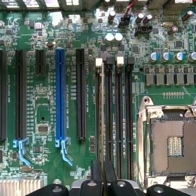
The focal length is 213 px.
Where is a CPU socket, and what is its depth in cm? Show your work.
Location: (175, 142)
Opposite edges: (174, 105), (176, 183)
Apparent span = √((176 - 174)² + (183 - 105)²) = 78 px
True span ≈ 7.8 cm
Distance = focal length × true span / apparent span = 213 × 7.8 / 78 = 21.3 cm
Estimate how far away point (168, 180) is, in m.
0.21
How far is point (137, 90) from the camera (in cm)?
22.1
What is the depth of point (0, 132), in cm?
21.1
